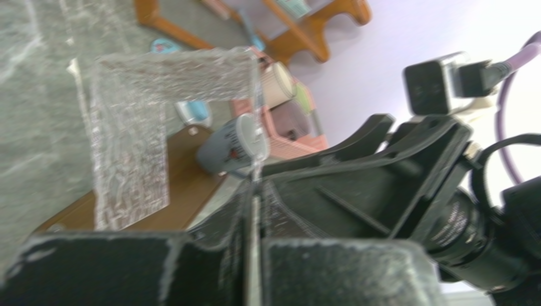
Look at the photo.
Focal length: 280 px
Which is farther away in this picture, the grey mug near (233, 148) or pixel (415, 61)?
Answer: pixel (415, 61)
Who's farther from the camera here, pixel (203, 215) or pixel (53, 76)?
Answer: pixel (203, 215)
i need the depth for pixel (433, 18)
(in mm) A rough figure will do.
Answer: 700
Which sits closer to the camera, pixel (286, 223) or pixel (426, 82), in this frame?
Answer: pixel (286, 223)
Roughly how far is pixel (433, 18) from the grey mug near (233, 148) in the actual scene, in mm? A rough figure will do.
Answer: 678
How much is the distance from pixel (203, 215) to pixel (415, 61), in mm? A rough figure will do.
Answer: 674
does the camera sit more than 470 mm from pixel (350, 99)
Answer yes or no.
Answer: yes
